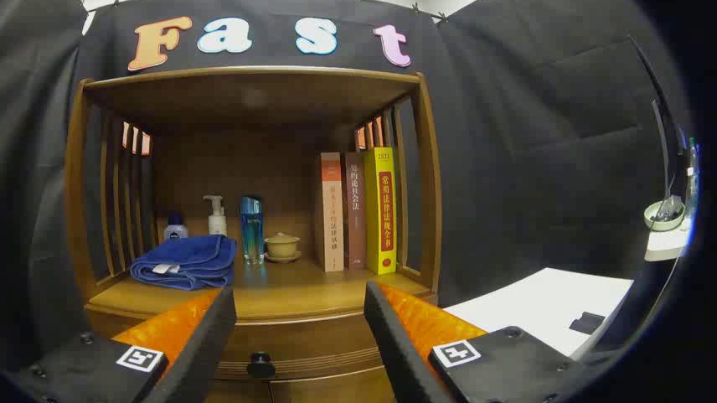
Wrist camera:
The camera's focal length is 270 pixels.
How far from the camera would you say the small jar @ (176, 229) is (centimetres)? 56.6 centimetres
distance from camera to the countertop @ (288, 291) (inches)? 17.3 inches
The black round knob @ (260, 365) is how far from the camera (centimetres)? 30.1 centimetres
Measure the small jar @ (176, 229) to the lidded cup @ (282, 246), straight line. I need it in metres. 0.275 metres
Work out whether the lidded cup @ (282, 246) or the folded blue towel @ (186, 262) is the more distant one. The lidded cup
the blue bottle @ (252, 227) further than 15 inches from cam Yes
